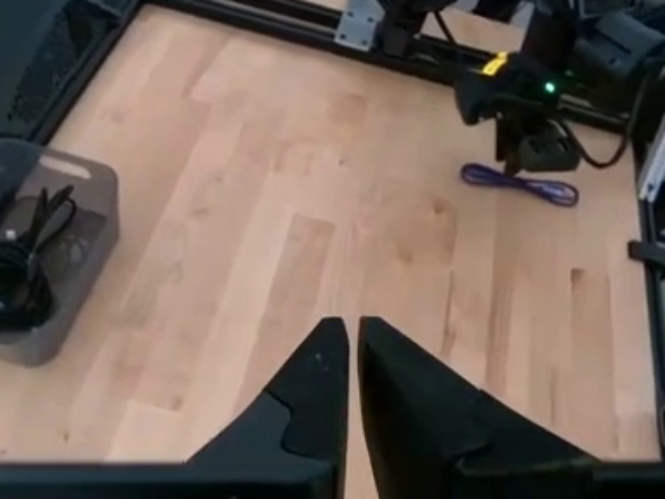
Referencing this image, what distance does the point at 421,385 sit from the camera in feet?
0.24

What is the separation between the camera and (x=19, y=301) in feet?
1.65

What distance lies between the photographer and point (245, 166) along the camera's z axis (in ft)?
2.19

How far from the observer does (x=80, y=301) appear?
1.720 feet

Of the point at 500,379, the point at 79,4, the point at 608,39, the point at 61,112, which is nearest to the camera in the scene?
the point at 608,39

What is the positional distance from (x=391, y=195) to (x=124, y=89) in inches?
14.25

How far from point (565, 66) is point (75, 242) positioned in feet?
1.71

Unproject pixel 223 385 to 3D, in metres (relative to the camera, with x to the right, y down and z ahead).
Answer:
(-0.104, 0.129, 0.531)

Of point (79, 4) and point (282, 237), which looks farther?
point (79, 4)

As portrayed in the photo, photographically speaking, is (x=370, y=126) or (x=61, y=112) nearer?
(x=61, y=112)

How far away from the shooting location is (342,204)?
666 millimetres

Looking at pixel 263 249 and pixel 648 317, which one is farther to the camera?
pixel 648 317

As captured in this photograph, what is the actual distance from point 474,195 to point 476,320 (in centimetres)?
17.2

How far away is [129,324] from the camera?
0.54m

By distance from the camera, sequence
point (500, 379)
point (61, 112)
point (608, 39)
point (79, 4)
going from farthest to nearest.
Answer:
point (79, 4), point (61, 112), point (500, 379), point (608, 39)

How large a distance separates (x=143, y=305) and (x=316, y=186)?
0.804 ft

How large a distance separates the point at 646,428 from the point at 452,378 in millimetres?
620

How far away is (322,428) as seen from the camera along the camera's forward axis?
0.06 m

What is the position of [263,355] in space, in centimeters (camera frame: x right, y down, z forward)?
(-6.9, 10.4, 55.3)

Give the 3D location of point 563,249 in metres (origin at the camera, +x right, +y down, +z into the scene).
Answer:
(0.277, 0.000, 0.693)

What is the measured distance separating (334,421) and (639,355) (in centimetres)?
67.1

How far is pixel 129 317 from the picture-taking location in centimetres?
54.6

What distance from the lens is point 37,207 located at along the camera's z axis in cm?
54.0
